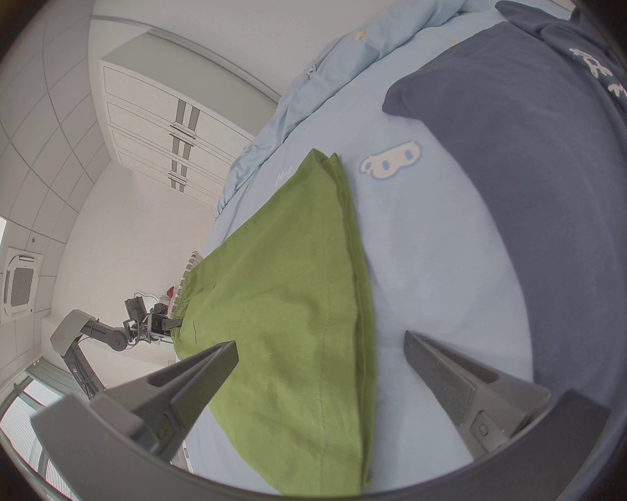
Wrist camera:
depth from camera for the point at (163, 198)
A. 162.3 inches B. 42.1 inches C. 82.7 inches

C.

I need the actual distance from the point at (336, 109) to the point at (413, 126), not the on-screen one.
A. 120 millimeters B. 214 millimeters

B.

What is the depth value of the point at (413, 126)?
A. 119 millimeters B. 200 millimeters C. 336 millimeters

A.

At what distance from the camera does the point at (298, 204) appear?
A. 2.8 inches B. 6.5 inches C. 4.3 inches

B.

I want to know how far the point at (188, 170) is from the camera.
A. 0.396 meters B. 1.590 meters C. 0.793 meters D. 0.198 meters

B.

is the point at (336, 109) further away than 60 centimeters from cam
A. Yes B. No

B.

